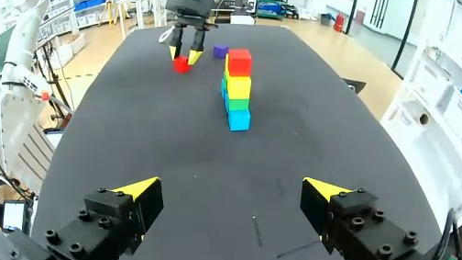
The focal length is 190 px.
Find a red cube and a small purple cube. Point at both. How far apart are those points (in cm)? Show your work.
Red cube: at (239, 57), depth ≈ 25.8 cm
Small purple cube: at (221, 50), depth ≈ 49.5 cm
Offset across the image ≈ 10.3 cm
Depth offset = 49.5 - 25.8 = 23.7 cm
Straight-line distance = √(offset across the image² + depth offset²) = √(10.3² + 23.7²) = 25.8 cm
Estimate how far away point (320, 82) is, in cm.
45.4
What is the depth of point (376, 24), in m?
2.95
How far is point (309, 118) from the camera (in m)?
0.35
